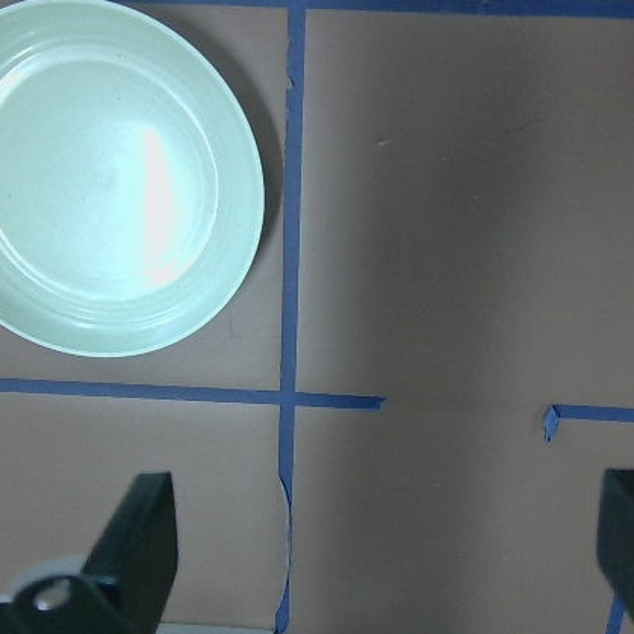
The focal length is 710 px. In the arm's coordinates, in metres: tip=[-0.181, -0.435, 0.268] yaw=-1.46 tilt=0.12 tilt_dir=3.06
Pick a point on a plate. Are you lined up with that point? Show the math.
Plate: pixel (85, 170)
Spot straight below the gripper: (373, 234)
Gap right in the image: about -0.163 m
Gap up in the image: about 0.041 m
Image right, in the arm's axes = (cos(yaw), sin(yaw)) = (cos(-1.46), sin(-1.46)) = (0.111, -0.994)
Image up, in the arm's axes = (-sin(yaw), cos(yaw)) = (0.994, 0.111)
Move = gap right * image right + gap up * image up = -0.163 * (0.111, -0.994) + 0.041 * (0.994, 0.111) = (0.023, 0.167) m
Target = tip + move = (-0.181, -0.435) + (0.023, 0.167) = (-0.158, -0.268) m
Distance to move = sqrt(0.023^2 + 0.167^2) = 0.169 m
Lined up (within 0.02 m)? 0.169 >= 0.02, so no
